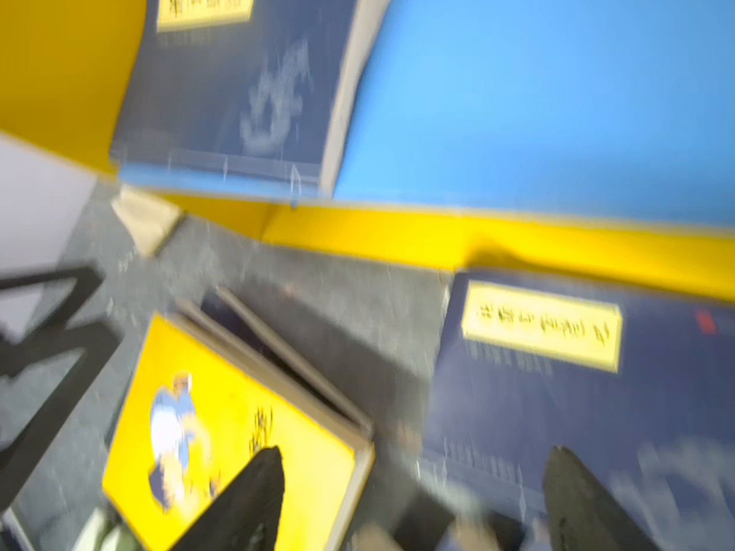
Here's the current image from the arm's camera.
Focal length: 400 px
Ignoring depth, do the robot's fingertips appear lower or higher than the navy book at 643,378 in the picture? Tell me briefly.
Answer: In the picture, the robot's fingertips appear lower than the navy book at 643,378.
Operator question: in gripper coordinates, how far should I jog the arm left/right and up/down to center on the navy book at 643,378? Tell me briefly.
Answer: It's 0.132 m right and 0.073 m down.
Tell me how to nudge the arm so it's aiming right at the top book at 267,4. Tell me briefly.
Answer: The offset is 0.073 m left and 0.101 m up.
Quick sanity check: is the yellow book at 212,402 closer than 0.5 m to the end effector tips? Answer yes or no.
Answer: yes
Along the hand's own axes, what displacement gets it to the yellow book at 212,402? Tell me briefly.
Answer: Shift 0.141 m left, 0.137 m down and 0.148 m forward.
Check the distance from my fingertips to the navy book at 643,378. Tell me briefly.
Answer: Close to 0.183 m.
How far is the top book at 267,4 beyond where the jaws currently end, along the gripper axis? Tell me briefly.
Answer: Estimated 0.181 m.
